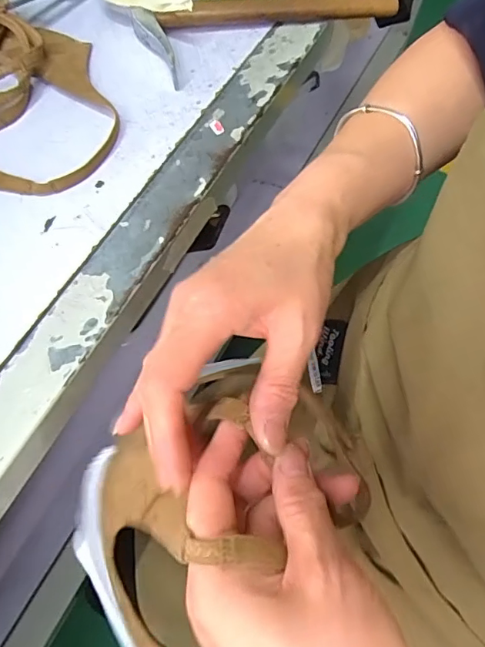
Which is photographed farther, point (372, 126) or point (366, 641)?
point (372, 126)

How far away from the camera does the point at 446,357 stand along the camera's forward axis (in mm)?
241

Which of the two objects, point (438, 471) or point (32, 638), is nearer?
point (438, 471)

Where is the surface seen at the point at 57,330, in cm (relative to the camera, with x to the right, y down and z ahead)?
(-11.6, 0.3, 30.8)

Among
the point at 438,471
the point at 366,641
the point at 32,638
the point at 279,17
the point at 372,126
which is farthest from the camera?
the point at 32,638

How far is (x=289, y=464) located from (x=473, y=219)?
5.51 inches

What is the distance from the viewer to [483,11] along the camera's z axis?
0.27 m

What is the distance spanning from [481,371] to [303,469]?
92 mm

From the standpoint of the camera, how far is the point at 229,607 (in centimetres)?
17.3

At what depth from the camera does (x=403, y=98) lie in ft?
0.93

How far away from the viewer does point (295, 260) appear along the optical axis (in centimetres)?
22.6

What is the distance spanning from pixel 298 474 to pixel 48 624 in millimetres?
548

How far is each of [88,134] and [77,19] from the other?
13.9cm

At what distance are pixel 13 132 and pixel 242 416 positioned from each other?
0.30 m

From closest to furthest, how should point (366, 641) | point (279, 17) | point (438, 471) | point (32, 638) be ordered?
point (366, 641)
point (438, 471)
point (279, 17)
point (32, 638)

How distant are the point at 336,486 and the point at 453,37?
0.901 feet

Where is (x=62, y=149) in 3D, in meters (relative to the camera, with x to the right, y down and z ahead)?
(-0.134, -0.131, 0.356)

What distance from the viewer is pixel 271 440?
212 mm

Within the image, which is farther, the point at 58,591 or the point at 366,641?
the point at 58,591

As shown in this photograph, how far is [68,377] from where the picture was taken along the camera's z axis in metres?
0.30

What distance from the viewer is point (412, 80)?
0.29 metres

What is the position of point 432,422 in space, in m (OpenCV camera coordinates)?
(0.095, 0.048, 0.251)

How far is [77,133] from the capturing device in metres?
0.36
